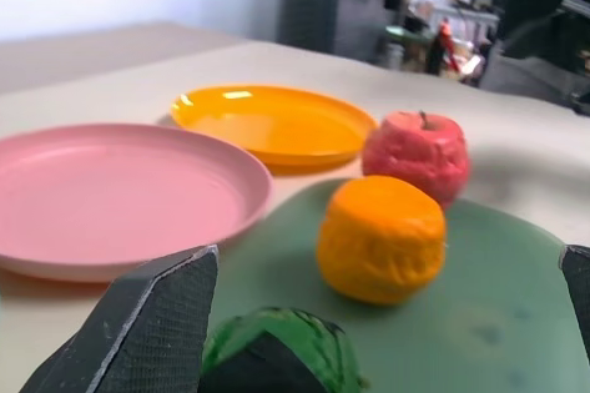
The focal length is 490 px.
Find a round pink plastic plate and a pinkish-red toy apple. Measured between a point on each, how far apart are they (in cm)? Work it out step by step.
Round pink plastic plate: pixel (61, 205), depth ≈ 31.9 cm
Pinkish-red toy apple: pixel (418, 149), depth ≈ 33.1 cm
Difference in the image plane ≈ 23.7 cm
Depth difference = 33.1 - 31.9 = 1.2 cm
Distance = sqrt(difference in the image plane^2 + depth difference^2) = sqrt(23.7^2 + 1.2^2) = 23.7 cm
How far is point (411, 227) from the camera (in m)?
0.25
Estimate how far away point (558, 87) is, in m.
0.86
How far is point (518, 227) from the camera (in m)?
0.37
